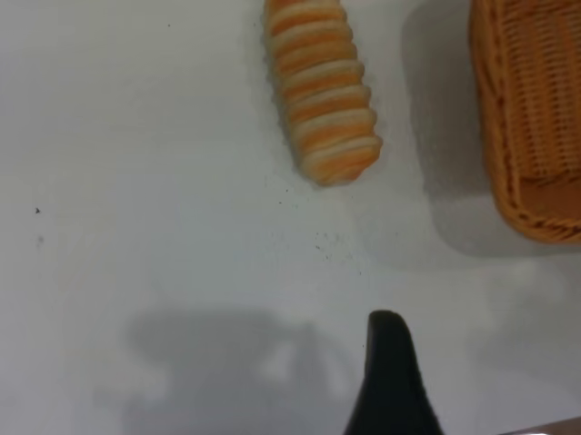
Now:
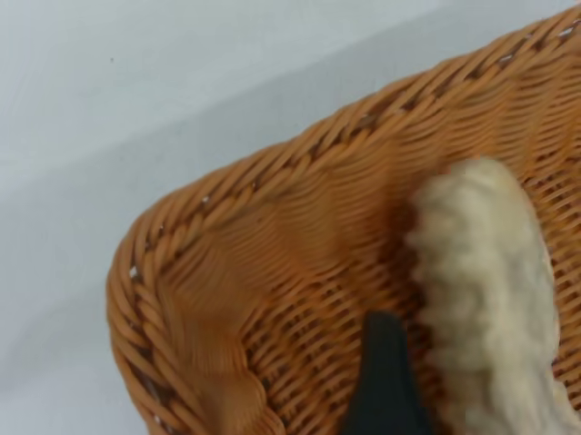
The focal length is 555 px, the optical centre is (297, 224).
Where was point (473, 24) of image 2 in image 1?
out of view
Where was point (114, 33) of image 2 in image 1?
out of view
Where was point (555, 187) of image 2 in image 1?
out of view
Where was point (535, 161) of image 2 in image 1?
out of view
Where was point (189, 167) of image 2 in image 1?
out of view
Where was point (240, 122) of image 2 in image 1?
out of view
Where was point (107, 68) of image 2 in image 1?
out of view
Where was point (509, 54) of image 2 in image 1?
out of view
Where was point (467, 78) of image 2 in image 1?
out of view
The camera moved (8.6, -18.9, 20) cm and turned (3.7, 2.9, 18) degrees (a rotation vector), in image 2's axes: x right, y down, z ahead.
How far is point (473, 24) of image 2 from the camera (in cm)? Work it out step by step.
Same point in image 1: out of view, so can't triangulate
Estimated depth ≈ 31.0 cm
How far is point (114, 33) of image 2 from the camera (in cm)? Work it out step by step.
Same point in image 1: out of view, so can't triangulate
Estimated depth ≈ 28.7 cm
